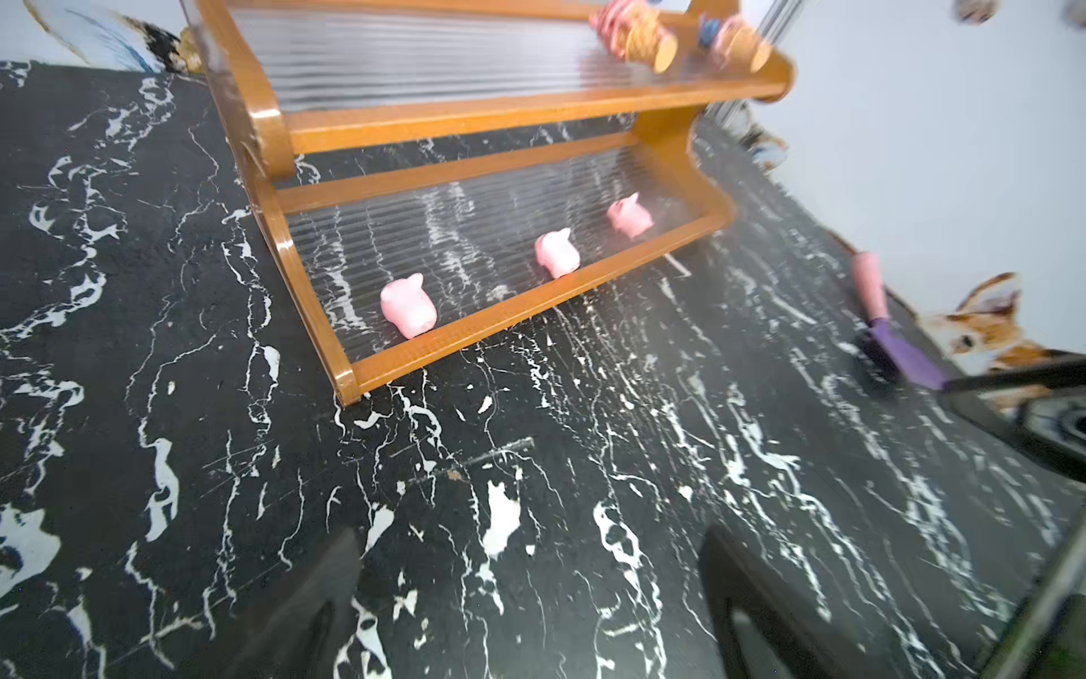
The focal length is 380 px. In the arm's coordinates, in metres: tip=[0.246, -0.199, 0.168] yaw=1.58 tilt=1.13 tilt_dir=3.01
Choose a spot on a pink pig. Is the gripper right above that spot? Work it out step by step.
Pink pig: at (409, 309)
Spot straight below the gripper: (450, 596)
Offset right in the image ~ -0.055 m
Offset up in the image ~ 0.154 m
Image right, in the arm's axes = (cos(yaw), sin(yaw)) = (cos(1.58), sin(1.58)) = (-0.009, 1.000)
Image up, in the arm's axes = (-sin(yaw), cos(yaw)) = (-1.000, -0.009)
Move = offset right * image right + offset up * image up = -0.055 * (-0.009, 1.000) + 0.154 * (-1.000, -0.009) = (-0.154, -0.056) m
Goal = tip + move = (0.246, -0.199) + (-0.154, -0.056) = (0.092, -0.255) m
Length of the move = sqrt((-0.154)**2 + (-0.056)**2) = 0.164 m
Lined up (within 0.02 m)? 0.164 >= 0.02, so no
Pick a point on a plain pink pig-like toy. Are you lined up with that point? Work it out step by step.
Plain pink pig-like toy: at (628, 215)
Spot straight below the gripper: (450, 596)
Offset right in the image ~ 0.142 m
Offset up in the image ~ 0.323 m
Image right, in the arm's axes = (cos(yaw), sin(yaw)) = (cos(1.58), sin(1.58)) = (-0.009, 1.000)
Image up, in the arm's axes = (-sin(yaw), cos(yaw)) = (-1.000, -0.009)
Move = offset right * image right + offset up * image up = 0.142 * (-0.009, 1.000) + 0.323 * (-1.000, -0.009) = (-0.324, 0.139) m
Goal = tip + move = (0.246, -0.199) + (-0.324, 0.139) = (-0.078, -0.060) m
Length of the move = sqrt((-0.324)**2 + 0.139**2) = 0.353 m
Lined up (within 0.02 m)? 0.353 >= 0.02, so no
